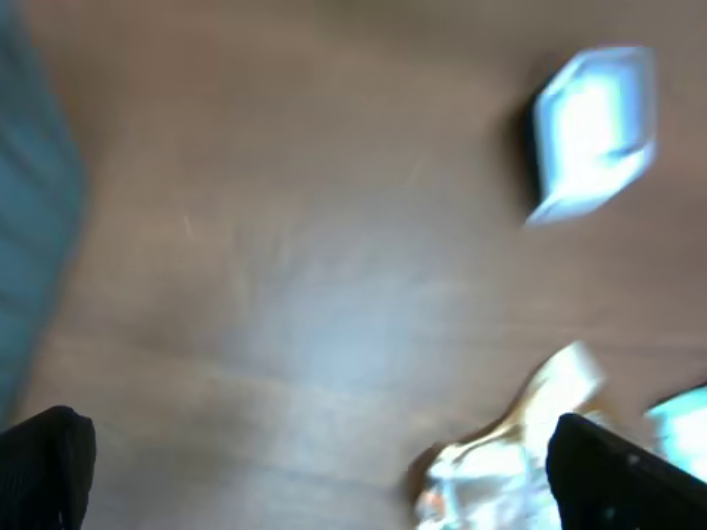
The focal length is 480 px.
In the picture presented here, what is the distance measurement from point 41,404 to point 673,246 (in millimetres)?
610

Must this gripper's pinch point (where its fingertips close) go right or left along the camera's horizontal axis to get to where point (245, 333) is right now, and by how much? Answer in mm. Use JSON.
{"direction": "left", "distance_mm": 85}

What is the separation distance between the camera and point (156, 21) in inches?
17.35

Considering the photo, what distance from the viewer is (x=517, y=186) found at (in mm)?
489

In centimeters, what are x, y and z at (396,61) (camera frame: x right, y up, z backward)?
(4.3, 20.6, -48.7)

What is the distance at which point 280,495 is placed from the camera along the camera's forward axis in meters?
0.386

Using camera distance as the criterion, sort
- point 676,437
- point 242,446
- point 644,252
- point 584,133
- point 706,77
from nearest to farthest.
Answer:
point 242,446 → point 584,133 → point 676,437 → point 644,252 → point 706,77

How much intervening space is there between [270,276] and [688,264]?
1.402 ft

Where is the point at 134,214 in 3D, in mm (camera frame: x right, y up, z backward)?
(-191, 44, -402)

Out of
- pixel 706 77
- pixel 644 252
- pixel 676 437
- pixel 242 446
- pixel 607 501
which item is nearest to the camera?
pixel 607 501

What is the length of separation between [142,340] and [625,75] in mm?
473

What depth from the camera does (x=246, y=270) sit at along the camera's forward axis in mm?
414

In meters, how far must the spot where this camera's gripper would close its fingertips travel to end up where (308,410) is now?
0.323

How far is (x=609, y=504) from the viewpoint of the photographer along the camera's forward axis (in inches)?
3.23

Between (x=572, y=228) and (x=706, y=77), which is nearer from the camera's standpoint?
(x=572, y=228)

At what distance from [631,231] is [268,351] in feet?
1.260

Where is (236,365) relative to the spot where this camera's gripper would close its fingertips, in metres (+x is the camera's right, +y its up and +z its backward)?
(-0.091, -0.051, -0.303)

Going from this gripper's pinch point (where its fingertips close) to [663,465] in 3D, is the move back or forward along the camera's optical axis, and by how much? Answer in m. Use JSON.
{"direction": "back", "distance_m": 0.020}

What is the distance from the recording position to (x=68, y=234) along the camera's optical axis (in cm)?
38.4

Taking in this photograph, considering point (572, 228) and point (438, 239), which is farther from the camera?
point (572, 228)

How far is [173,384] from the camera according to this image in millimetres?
383

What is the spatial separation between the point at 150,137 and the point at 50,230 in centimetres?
12.3

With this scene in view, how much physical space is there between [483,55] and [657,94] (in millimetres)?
203

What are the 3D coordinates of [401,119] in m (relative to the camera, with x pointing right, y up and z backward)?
(0.046, 0.142, -0.476)

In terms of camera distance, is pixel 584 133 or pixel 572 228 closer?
pixel 584 133

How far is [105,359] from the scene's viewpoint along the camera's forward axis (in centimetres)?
37.5

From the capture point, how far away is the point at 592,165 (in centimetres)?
43.8
